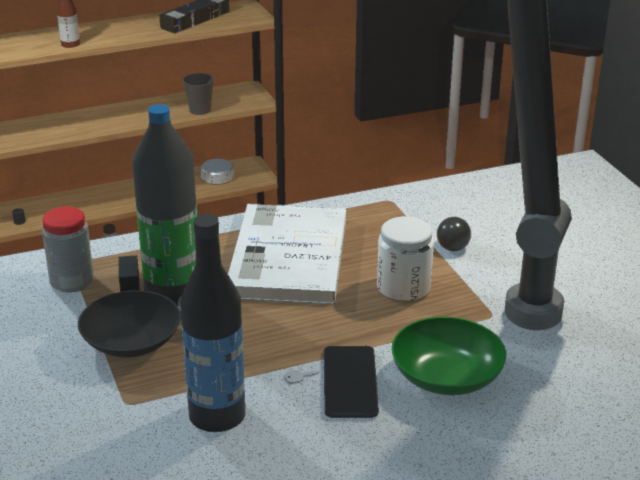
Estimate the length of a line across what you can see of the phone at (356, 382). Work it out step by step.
Physical span ≈ 7.1 cm
Edges: (324, 382), (376, 382)
Span in pixels = 376 - 324 = 52 px
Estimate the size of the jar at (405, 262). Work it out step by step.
Physical span ≈ 12.8 cm
Edges: (404, 301), (407, 217)
Span in pixels = √((407 - 404)² + (301 - 217)²) = 84 px
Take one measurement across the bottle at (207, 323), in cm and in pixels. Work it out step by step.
Physical span ≈ 7.3 cm
Edges: (182, 325), (241, 321)
Span in pixels = √((241 - 182)² + (325 - 321)²) = 59 px
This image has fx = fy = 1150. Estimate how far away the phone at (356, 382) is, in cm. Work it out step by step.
Depth = focal length · physical span / span in pixels = 1150 · 7.1 / 52 = 157.0 cm
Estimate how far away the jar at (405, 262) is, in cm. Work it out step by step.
Depth = focal length · physical span / span in pixels = 1150 · 12.8 / 84 = 175.2 cm
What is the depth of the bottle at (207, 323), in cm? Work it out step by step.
Depth = focal length · physical span / span in pixels = 1150 · 7.3 / 59 = 142.3 cm
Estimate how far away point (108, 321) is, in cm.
169.5
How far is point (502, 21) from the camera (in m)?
3.32
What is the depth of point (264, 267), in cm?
179.5
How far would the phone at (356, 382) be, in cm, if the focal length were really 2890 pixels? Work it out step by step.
Depth = focal length · physical span / span in pixels = 2890 · 7.1 / 52 = 394.6 cm
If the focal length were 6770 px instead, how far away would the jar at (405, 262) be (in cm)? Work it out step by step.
Depth = focal length · physical span / span in pixels = 6770 · 12.8 / 84 = 1031.6 cm
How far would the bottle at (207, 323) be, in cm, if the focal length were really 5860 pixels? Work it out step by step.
Depth = focal length · physical span / span in pixels = 5860 · 7.3 / 59 = 725.1 cm
